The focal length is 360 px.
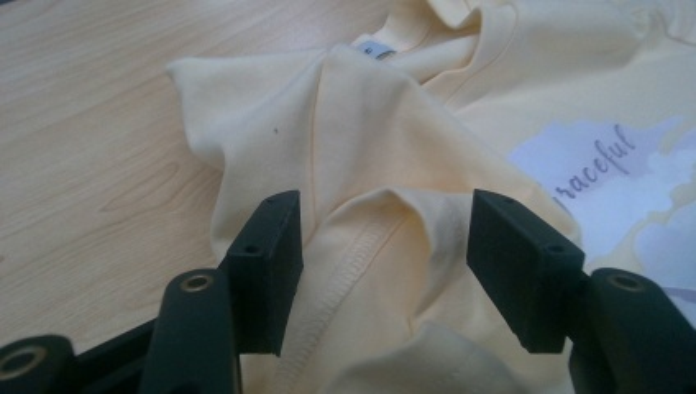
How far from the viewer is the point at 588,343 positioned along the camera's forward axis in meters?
0.064

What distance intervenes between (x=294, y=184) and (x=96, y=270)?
0.284ft

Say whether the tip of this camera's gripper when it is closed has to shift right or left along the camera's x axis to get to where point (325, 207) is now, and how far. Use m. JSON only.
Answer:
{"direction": "left", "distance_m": 0.018}

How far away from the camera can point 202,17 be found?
0.225 metres

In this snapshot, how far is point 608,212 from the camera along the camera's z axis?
159 mm

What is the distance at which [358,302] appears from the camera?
0.110 metres

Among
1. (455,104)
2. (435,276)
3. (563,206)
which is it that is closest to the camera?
(435,276)

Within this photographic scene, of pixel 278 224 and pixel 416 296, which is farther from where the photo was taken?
pixel 416 296

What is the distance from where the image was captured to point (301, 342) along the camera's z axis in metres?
0.101

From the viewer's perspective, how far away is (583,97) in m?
0.193

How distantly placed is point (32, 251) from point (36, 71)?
0.377ft

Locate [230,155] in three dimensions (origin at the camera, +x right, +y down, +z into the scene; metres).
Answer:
(-0.040, -0.014, 0.120)

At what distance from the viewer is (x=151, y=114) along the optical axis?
0.182 metres

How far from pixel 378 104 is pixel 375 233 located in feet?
0.171

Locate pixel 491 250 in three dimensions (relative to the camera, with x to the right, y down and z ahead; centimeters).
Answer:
(3.6, 1.3, 8.9)

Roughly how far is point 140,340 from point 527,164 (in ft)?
0.548

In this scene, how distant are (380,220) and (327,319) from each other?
0.039 metres

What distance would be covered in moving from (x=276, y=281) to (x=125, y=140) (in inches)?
5.60

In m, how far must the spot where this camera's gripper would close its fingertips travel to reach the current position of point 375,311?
0.028

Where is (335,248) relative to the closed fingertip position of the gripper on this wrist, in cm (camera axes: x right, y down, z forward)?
(-1.4, 1.0, 0.7)

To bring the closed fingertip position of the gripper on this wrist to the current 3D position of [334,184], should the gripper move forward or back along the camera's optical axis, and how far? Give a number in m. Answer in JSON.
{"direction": "forward", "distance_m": 0.022}

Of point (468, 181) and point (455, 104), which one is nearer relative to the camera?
point (468, 181)

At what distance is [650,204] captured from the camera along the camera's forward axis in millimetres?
162

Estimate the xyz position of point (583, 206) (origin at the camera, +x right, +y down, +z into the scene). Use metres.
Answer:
(0.106, 0.004, 0.160)

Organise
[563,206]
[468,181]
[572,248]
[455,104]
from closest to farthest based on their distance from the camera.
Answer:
[572,248] → [468,181] → [563,206] → [455,104]

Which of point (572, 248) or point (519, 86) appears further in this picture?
point (519, 86)

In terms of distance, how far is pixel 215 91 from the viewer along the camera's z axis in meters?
0.147
